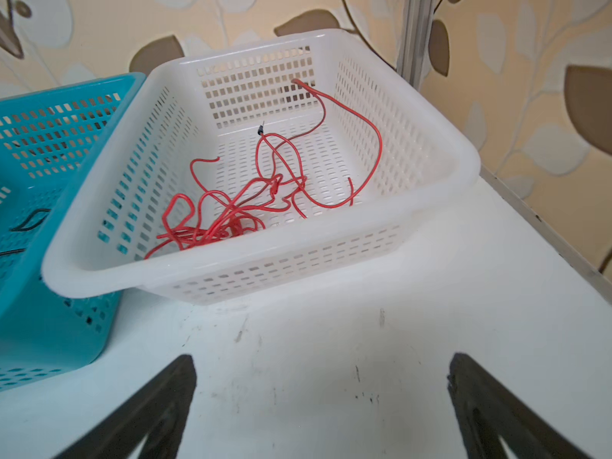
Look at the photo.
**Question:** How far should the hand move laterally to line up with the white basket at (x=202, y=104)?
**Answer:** 0.180m left

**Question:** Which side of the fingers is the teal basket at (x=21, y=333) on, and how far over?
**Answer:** 0.169m left

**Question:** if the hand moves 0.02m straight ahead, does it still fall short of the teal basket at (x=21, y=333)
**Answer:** Yes

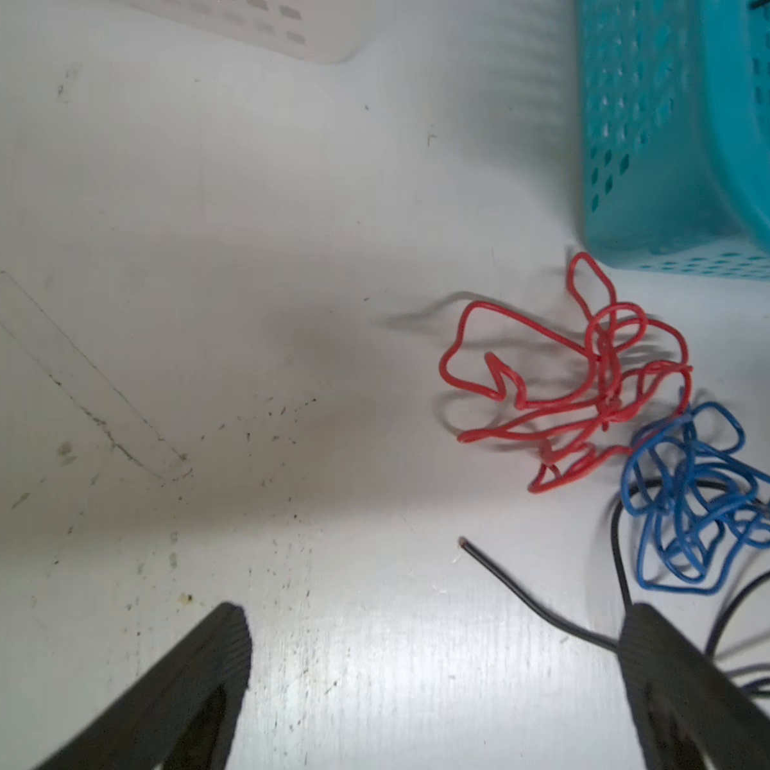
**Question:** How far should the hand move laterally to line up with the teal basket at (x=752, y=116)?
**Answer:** 0.065m right

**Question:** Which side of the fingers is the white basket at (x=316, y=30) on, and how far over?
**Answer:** 0.049m left

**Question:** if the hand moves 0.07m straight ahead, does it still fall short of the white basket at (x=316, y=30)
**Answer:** Yes

